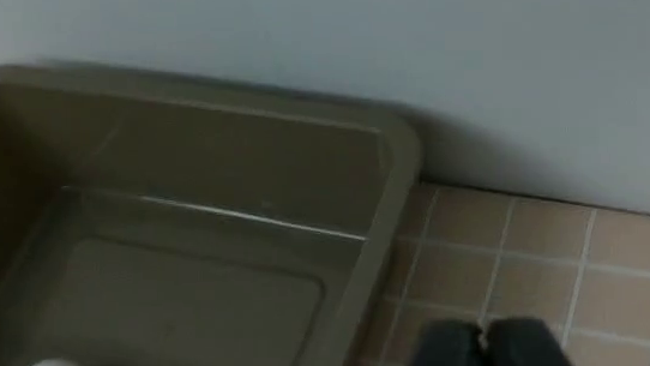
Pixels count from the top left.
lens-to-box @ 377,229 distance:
0.542 m
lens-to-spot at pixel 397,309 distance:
0.618 m
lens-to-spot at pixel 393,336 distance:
0.609 m
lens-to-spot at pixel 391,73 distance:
0.581 m
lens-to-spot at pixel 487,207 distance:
0.637 m
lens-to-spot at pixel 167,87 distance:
0.637 m
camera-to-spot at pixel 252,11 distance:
0.578 m
